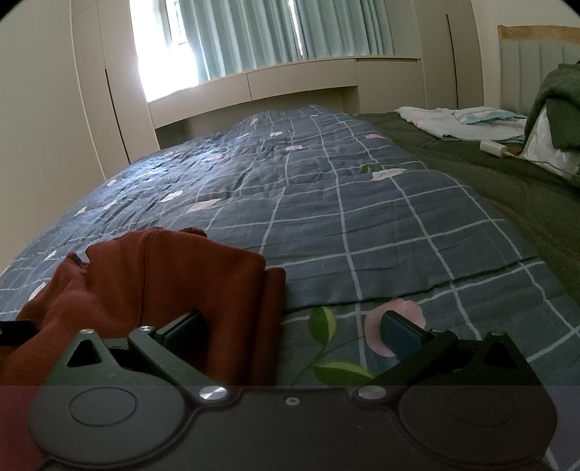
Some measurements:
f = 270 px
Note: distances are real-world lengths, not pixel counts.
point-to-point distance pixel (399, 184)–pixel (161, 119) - 180.3 centimeters
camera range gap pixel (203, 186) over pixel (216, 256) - 26.1 centimeters
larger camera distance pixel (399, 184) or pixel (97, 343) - pixel (399, 184)
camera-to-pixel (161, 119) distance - 153.3 centimeters
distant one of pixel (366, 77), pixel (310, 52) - pixel (310, 52)
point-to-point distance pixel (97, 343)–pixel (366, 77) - 184.3 centimeters
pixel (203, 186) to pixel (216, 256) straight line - 30.2 centimeters
